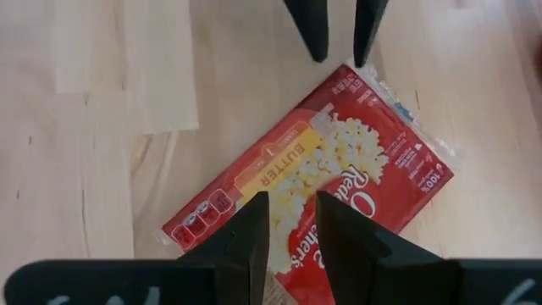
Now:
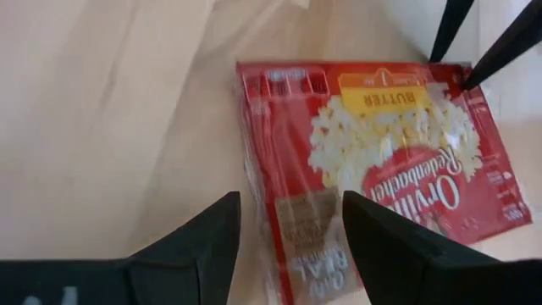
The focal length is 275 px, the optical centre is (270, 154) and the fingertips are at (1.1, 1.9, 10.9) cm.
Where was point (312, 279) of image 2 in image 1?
out of view
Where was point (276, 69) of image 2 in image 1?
[188, 215]
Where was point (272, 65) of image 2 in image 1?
[184, 214]
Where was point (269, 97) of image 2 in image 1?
[195, 238]
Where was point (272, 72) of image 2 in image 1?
[186, 219]
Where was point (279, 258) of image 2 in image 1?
out of view
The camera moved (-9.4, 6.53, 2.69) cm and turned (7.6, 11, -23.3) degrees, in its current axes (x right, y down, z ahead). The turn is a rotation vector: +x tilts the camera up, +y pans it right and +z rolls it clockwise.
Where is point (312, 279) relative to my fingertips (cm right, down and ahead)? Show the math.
Same point in image 1: out of view, so can't triangulate
Estimated depth ≈ 10.2 cm
Right of the camera = (x − centre x) × depth / focal length = (312 − 270) × 10.2 / 275 = 1.6 cm
Down from the camera = (y − centre y) × depth / focal length = (279 − 154) × 10.2 / 275 = 4.6 cm
Offset = (right, down, depth) − fingertips = (1.6, 4.6, 10.2) − (1.1, 1.9, 10.9) = (0.5, 2.7, -0.7) cm
Between the fingers? no
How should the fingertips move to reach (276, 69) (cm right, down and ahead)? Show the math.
Same point in image 1: (188, 215)
Lens distortion: small
With the camera's turn undone = (188, 215) rotated by (-7.6, -11, 23.3) degrees = (95, 207)
Parallax in x = 95 − 276 = -181 px
Pixels from centre = 95 − 270 = -175 px
Depth = (focal length × move right − pixels from centre × move ahead) / parallax = (275 × (-9.4) − (-175) × 2.69) / (-181) = (-2585 − (-470.75)) / (-181) = -2114.25 / (-181) = 11.7 cm
Right of the camera = (x − centre x) × depth / focal length = (276 − 270) × 11.7 / 275 = 0.3 cm
Down from the camera = (y − centre y) × depth / focal length = (69 − 154) × 11.7 / 275 = -3.6 cm
Offset = (right, down, depth) − fingertips = (0.3, -3.6, 11.7) − (1.1, 1.9, 10.9) = (-0.8, -5.5, 0.8) cm
Between the fingers? no
